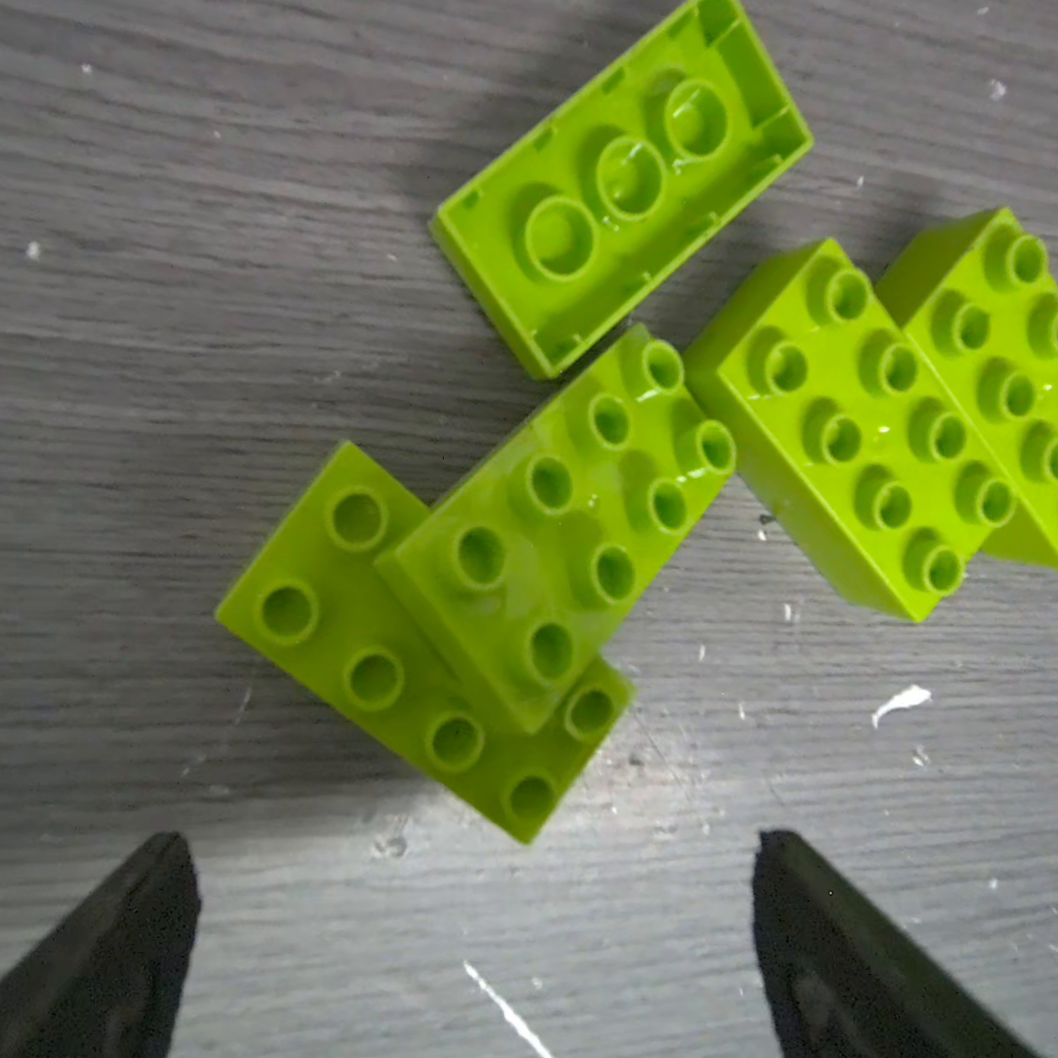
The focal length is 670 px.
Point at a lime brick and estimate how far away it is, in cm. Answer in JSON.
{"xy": [604, 198], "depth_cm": 11.3}
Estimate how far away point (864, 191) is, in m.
0.140
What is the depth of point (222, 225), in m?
0.112
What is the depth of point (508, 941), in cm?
13.5
